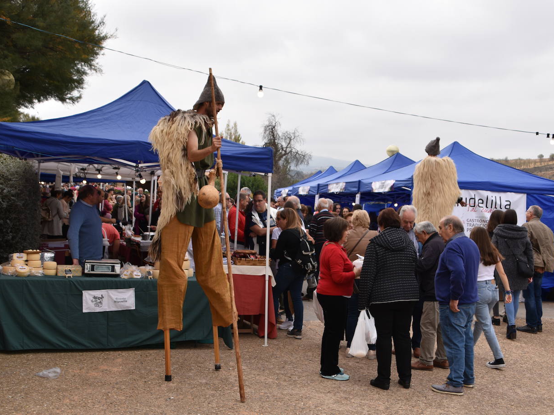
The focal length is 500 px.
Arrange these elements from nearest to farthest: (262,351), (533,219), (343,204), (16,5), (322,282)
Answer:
(322,282)
(262,351)
(533,219)
(16,5)
(343,204)

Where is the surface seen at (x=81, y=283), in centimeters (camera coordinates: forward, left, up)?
(503, 195, -76)

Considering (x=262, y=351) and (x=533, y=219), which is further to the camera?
(x=533, y=219)

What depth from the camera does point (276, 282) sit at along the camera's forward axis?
19.9ft

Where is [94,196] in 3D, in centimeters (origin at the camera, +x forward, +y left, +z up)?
(550, 200, 12)

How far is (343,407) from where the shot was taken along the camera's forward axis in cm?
379

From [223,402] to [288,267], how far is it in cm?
240

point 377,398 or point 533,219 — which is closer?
point 377,398

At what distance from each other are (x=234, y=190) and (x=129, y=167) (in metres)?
18.1

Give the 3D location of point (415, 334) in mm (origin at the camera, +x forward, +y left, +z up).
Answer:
(5321, -1489, -1369)

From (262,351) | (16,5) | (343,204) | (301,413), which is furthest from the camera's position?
(343,204)

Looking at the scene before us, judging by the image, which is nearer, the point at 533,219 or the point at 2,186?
the point at 2,186

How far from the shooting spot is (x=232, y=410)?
11.9 feet

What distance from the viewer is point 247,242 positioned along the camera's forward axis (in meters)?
7.46

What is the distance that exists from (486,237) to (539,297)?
3041 mm

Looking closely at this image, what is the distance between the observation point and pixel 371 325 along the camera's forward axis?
4.66 metres

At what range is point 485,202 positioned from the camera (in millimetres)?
9323

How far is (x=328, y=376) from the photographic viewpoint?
4.52m

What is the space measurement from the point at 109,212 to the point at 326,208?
356 inches

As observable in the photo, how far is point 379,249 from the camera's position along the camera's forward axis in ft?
13.9

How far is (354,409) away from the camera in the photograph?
377cm

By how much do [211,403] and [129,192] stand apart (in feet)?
62.5

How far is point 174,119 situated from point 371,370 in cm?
302
